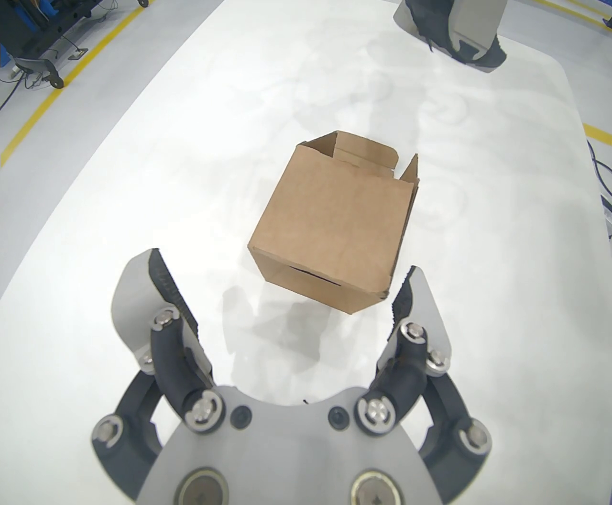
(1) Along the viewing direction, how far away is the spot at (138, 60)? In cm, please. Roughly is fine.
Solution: 130 cm
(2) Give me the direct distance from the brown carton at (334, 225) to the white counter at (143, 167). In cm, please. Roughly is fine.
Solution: 23 cm
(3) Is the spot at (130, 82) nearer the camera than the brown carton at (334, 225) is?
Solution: no
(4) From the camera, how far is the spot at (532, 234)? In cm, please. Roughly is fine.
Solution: 22 cm
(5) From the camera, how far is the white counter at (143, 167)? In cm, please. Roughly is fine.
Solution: 24 cm
